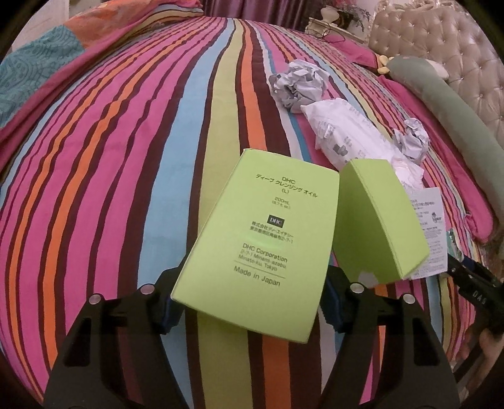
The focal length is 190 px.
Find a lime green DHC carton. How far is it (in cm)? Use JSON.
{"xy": [254, 270], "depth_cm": 7.6}
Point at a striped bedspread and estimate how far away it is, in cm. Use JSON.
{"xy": [116, 178], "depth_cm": 13.2}
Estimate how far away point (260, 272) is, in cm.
7.5
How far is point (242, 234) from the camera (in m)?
0.084
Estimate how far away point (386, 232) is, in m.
0.090
